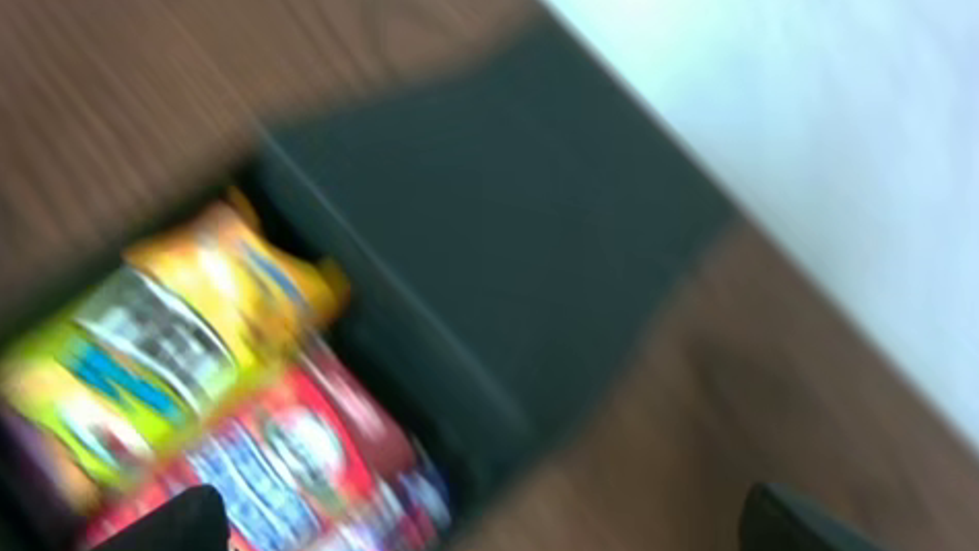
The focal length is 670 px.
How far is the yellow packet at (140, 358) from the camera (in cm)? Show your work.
Physical span ~ 13.3 cm
Opposite edges: (29, 450), (275, 249)
Apparent span = sqrt((275 - 29)**2 + (450 - 249)**2) = 318 px
Depth = focal length * physical span / apparent span = 670 * 13.3 / 318 = 28.0 cm
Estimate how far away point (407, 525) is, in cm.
31.3
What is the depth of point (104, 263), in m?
0.286
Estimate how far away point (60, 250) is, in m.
0.341
